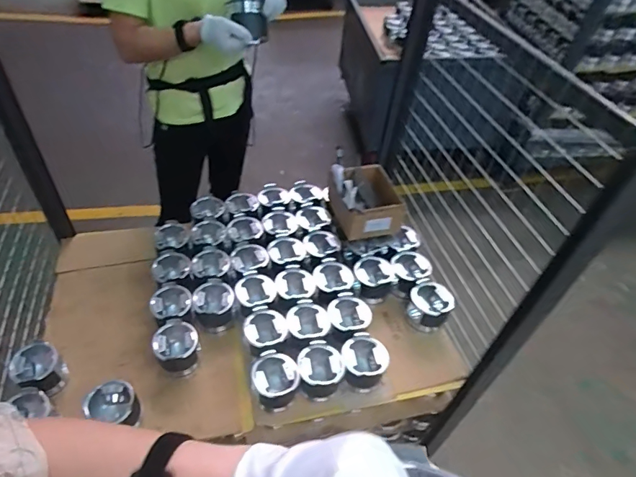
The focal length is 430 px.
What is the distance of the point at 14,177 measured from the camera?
3.203 feet

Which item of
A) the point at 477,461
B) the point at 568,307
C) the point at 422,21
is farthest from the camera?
the point at 568,307

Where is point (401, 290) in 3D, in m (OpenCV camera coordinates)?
(0.208, 0.133, 1.119)

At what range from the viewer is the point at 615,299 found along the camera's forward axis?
1983 millimetres

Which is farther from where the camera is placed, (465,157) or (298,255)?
(465,157)

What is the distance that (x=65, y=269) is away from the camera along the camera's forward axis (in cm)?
115.8

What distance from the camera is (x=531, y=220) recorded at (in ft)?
7.933

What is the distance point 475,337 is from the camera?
1.067 meters

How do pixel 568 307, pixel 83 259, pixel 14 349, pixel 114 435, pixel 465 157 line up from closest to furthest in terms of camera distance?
pixel 114 435 → pixel 14 349 → pixel 83 259 → pixel 568 307 → pixel 465 157

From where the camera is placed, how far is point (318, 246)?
117.0 cm

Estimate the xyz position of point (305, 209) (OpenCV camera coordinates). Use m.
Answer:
(-0.040, -0.084, 1.285)

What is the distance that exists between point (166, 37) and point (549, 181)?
77.84 inches

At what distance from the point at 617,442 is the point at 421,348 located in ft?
3.312

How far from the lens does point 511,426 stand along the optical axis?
156.7cm

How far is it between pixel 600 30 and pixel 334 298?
70.59 inches

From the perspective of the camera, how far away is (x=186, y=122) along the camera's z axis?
1274 mm

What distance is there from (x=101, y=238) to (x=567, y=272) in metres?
1.167

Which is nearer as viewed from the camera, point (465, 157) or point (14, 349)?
point (14, 349)

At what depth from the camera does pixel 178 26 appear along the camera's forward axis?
102.2cm

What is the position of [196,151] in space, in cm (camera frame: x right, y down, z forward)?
(-40.2, -28.4, 140.8)

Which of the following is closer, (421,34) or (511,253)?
(421,34)

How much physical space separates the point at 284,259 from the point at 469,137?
1.739m

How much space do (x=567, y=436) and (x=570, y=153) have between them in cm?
129.3
